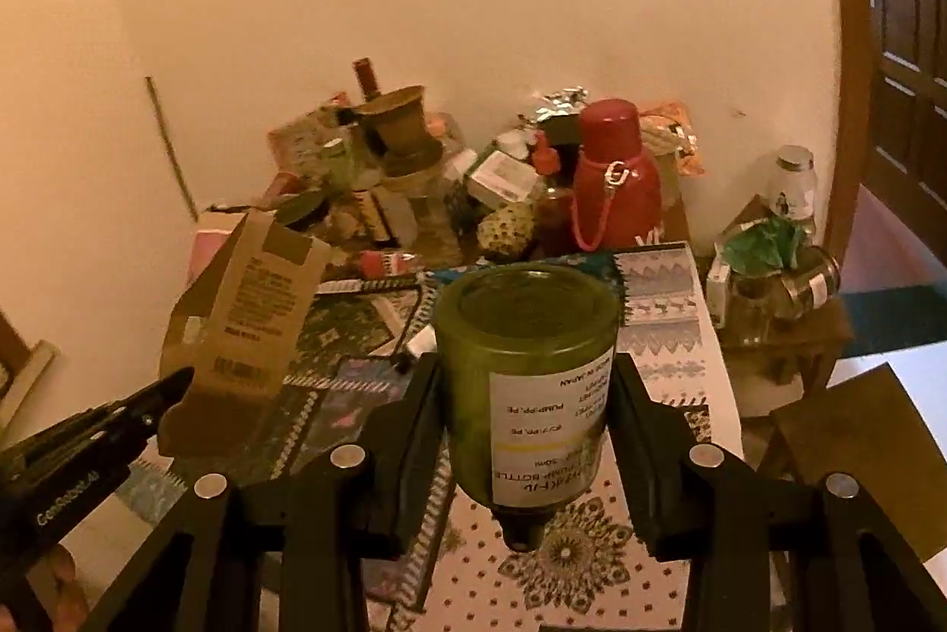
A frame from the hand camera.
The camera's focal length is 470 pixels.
> the green pump bottle, width
Give it in cm. Answer in JSON.
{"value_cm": 3.5}
